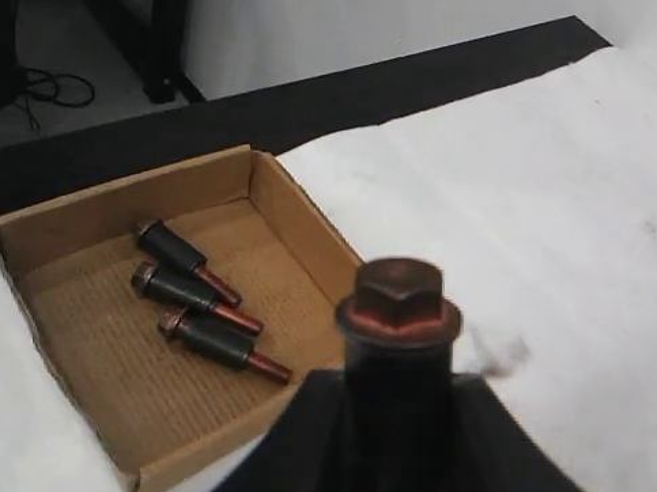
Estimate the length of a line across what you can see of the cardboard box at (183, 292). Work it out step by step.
Real size ≈ 15.1 cm
Endpoints: (50, 372), (319, 212)
Size in pixels = √((319 − 50)² + (372 − 212)²) = 313 px
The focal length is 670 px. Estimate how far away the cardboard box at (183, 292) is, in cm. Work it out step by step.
Depth = focal length × real size / size in pixels = 670 × 15.1 / 313 = 32.3 cm
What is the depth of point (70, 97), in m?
1.454
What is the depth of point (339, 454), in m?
0.104
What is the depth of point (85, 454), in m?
0.283
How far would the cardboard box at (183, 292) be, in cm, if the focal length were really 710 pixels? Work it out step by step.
Depth = focal length × real size / size in pixels = 710 × 15.1 / 313 = 34.3 cm
